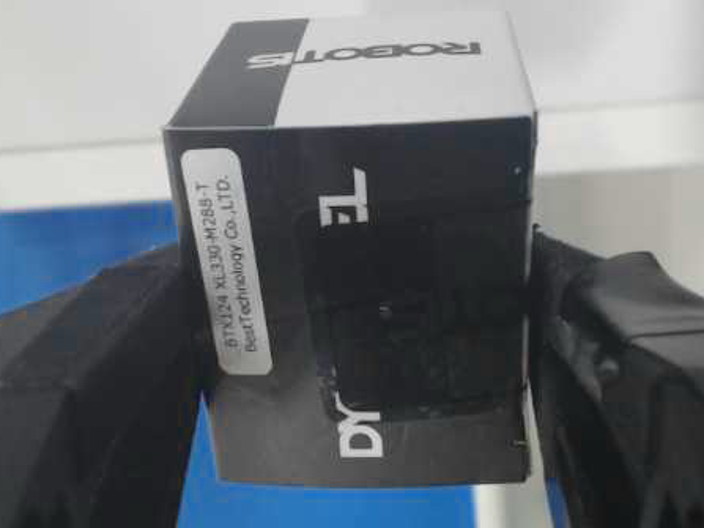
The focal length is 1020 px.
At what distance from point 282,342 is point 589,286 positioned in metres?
0.042

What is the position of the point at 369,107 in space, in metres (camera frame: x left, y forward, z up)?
(-0.002, 0.126, 0.019)

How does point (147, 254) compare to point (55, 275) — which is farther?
point (55, 275)

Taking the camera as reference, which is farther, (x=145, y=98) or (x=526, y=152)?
(x=145, y=98)

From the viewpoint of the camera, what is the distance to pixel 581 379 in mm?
109

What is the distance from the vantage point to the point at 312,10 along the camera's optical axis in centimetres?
23.4

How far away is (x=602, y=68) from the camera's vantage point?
232 mm

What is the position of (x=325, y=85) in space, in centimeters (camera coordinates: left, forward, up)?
(0.4, 13.6, 2.4)

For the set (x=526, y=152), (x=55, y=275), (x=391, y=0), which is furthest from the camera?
(x=55, y=275)

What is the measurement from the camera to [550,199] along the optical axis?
0.328m

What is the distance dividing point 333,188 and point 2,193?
0.168 metres

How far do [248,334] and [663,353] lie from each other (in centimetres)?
6.0

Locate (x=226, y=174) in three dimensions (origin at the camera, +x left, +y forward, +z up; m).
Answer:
(0.016, 0.127, 0.011)

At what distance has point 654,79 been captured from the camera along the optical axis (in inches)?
9.10

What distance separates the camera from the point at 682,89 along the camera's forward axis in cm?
23.1

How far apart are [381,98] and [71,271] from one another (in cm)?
26.0

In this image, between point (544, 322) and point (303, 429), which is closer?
point (544, 322)

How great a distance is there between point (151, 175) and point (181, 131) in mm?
136

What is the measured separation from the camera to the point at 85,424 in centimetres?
9.8

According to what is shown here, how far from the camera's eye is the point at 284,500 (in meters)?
0.401

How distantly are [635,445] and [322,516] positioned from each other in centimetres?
32.0

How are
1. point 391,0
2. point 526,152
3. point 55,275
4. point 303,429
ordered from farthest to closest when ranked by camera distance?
point 55,275
point 391,0
point 303,429
point 526,152

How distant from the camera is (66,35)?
24.5 cm
